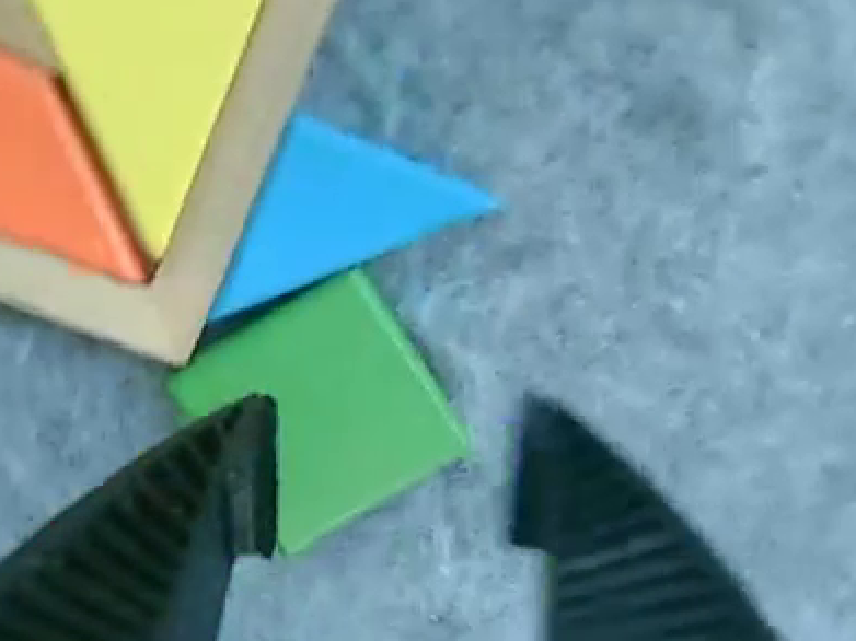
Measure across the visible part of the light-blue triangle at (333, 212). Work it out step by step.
True size ≈ 2.4 cm
Opposite edges: (295, 118), (355, 264)
Apparent size = √((355 − 295)² + (264 − 118)²) = 158 px
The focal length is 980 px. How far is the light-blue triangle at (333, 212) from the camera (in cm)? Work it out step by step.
Depth = focal length × true size / apparent size = 980 × 2.4 / 158 = 14.9 cm
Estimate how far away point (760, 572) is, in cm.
17.3
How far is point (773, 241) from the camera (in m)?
0.16
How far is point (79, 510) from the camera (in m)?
0.10
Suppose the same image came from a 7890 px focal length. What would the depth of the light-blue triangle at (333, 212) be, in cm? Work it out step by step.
Depth = focal length × true size / apparent size = 7890 × 2.4 / 158 = 119.8 cm
